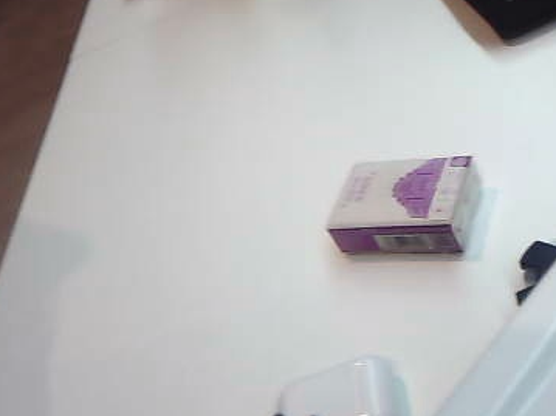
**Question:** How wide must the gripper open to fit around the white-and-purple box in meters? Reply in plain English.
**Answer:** The span of the white-and-purple box from edge to edge is 0.054 m.

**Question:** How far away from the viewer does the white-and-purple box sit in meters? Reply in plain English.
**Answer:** Relative to the camera, the white-and-purple box sits at a depth of 0.377 m.

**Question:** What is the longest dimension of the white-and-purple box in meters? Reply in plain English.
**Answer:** The real-world length of the white-and-purple box comes to approximately 0.079 m.

